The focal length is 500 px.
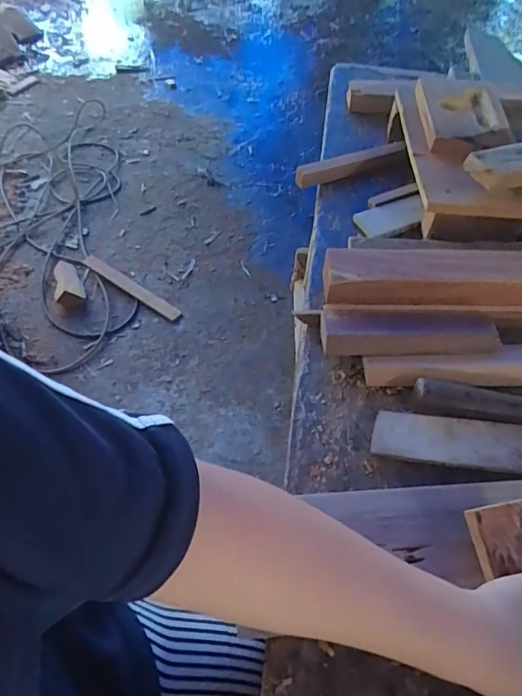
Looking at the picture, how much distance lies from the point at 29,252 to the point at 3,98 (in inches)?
42.01

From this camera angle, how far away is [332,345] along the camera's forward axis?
51.7cm

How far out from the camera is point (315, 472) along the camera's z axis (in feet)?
1.53

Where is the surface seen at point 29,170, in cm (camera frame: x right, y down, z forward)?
(-85.6, -65.7, 189.7)

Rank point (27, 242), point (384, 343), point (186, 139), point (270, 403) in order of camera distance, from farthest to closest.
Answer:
point (186, 139)
point (27, 242)
point (270, 403)
point (384, 343)

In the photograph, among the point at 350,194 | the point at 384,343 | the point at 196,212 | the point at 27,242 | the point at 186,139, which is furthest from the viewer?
the point at 186,139

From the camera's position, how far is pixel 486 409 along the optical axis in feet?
1.57

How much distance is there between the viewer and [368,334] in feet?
1.71

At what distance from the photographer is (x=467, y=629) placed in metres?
0.30

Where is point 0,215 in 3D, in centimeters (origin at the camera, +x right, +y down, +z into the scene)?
(-85.2, -43.2, 167.5)

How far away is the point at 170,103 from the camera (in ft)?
7.85

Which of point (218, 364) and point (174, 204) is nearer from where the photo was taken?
point (218, 364)

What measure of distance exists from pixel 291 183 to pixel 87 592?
184.5 cm

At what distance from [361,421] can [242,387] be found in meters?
0.84

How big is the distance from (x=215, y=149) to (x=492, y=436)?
184.6 centimetres

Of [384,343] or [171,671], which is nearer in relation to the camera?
[171,671]

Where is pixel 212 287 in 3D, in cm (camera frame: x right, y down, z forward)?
(-14.8, -18.7, 155.4)

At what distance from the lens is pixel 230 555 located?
0.833ft

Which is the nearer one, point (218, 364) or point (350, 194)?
point (350, 194)

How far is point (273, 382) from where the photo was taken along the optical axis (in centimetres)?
131.8

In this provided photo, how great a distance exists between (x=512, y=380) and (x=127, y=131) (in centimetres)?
194.3

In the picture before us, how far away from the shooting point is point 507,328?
22.63 inches

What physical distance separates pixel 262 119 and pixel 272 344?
134.3 centimetres
